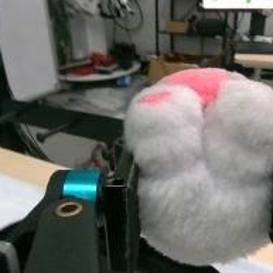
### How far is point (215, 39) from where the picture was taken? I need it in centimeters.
299.4

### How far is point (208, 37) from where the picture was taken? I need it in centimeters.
303.4

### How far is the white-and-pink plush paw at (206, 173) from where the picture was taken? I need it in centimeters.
7.6

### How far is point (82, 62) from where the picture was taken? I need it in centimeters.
296.8

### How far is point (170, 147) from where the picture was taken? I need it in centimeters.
7.4

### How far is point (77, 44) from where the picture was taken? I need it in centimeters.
309.4

